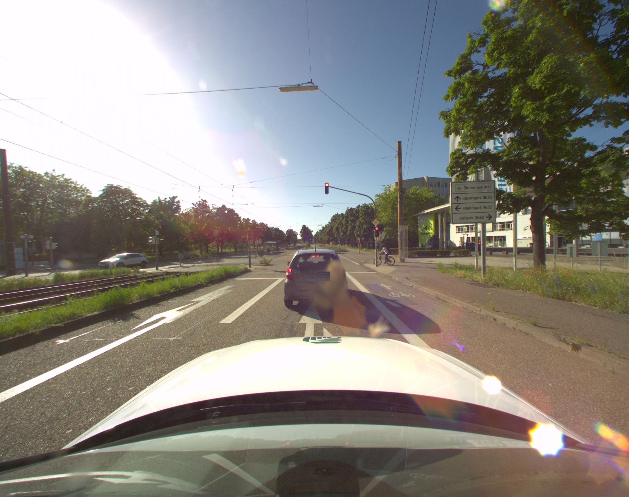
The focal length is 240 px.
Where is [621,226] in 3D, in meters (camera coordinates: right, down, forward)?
(11.72, -0.80, 9.10)

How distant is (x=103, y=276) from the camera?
14.0 metres

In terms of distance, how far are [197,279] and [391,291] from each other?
26.0 ft

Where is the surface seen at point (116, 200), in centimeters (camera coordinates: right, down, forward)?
(-3379, -772, 3933)

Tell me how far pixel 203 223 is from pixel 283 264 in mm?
39373

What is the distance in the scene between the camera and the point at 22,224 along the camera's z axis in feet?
121

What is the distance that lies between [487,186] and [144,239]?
45.6 metres

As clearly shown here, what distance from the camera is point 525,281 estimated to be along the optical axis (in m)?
7.72

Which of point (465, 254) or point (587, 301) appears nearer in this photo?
point (587, 301)

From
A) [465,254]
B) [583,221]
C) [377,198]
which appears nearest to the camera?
[583,221]

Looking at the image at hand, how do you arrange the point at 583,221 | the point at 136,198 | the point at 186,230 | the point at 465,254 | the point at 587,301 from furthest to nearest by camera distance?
the point at 186,230 > the point at 136,198 > the point at 465,254 > the point at 583,221 > the point at 587,301

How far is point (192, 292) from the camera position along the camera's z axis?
338 inches

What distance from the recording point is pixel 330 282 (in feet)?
19.0

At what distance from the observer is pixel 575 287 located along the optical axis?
6.37m

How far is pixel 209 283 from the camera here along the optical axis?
10.4 m

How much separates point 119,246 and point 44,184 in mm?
18055

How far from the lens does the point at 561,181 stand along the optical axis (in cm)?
935

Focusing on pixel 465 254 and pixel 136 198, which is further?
pixel 136 198

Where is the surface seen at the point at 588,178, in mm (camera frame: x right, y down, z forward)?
(11925, -2997, 10397)

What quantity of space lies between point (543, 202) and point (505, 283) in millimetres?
5621

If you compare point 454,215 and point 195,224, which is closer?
point 454,215

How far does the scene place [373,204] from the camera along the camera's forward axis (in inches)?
2342

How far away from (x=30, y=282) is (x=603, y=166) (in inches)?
924
